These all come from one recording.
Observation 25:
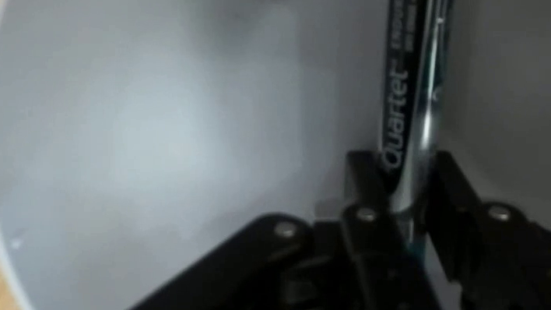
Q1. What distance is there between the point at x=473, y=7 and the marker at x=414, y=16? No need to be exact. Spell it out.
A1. three centimetres

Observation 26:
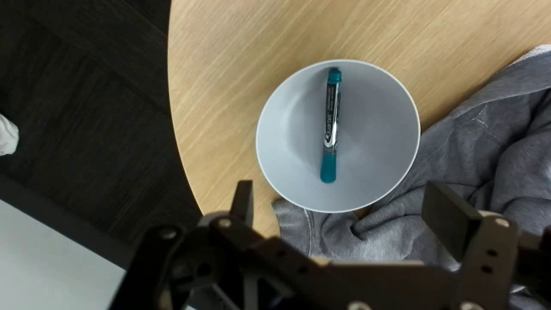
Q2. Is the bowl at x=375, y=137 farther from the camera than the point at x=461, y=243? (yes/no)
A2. yes

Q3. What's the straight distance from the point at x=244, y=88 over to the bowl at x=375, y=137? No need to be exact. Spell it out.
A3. sixteen centimetres

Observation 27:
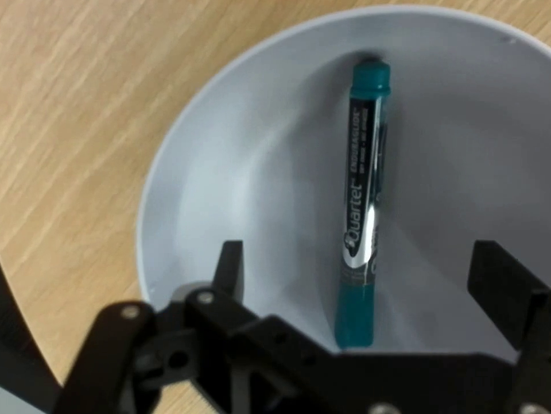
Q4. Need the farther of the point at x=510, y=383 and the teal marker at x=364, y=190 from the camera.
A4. the teal marker at x=364, y=190

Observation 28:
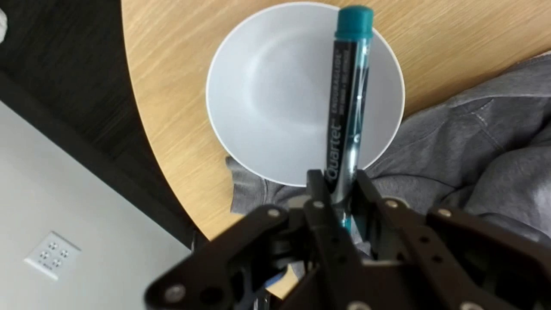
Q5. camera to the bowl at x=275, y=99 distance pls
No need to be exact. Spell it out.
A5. thirty-three centimetres

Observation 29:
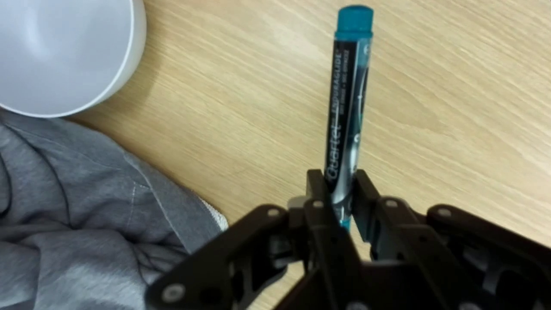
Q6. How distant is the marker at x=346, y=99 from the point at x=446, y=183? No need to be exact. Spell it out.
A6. twenty-three centimetres

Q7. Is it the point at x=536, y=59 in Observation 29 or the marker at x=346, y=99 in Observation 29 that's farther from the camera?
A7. the point at x=536, y=59 in Observation 29

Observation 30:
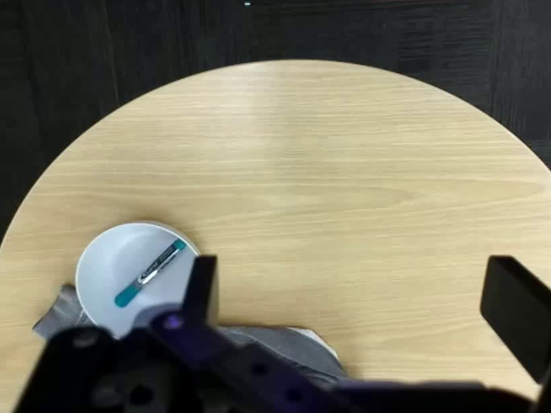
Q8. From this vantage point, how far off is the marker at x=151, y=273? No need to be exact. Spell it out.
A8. sixty-seven centimetres

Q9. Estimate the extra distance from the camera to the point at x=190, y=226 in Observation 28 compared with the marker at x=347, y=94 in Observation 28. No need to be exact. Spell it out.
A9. one hundred thirty-five centimetres

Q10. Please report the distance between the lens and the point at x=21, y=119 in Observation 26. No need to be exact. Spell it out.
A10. one hundred twelve centimetres

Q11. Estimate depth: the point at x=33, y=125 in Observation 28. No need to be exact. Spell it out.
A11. one hundred nineteen centimetres

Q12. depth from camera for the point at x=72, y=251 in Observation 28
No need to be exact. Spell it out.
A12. one hundred twelve centimetres

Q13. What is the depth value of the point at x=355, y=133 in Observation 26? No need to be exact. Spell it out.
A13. thirty-nine centimetres

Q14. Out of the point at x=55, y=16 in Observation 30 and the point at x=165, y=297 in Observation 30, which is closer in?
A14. the point at x=165, y=297 in Observation 30

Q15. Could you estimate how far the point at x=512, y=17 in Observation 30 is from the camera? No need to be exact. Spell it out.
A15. one hundred twenty-eight centimetres

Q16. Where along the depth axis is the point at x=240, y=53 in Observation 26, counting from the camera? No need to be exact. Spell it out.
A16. thirty-four centimetres

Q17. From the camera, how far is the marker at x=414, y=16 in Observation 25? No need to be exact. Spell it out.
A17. thirteen centimetres

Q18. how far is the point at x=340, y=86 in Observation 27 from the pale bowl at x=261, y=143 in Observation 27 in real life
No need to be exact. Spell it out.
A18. four centimetres

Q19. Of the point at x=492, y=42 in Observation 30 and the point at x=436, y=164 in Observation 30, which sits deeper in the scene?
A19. the point at x=492, y=42 in Observation 30

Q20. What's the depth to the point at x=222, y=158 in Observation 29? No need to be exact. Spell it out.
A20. thirty-three centimetres

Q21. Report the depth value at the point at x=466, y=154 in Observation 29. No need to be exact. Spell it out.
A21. thirty-one centimetres

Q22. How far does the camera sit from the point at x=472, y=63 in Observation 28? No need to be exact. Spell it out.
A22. thirty centimetres

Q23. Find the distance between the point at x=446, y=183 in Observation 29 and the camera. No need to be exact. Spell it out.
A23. thirty-two centimetres

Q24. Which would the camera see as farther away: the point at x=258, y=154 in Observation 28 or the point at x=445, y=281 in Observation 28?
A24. the point at x=258, y=154 in Observation 28

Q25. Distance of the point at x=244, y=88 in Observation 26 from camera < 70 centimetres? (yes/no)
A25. yes

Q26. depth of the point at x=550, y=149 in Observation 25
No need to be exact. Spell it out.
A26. sixteen centimetres

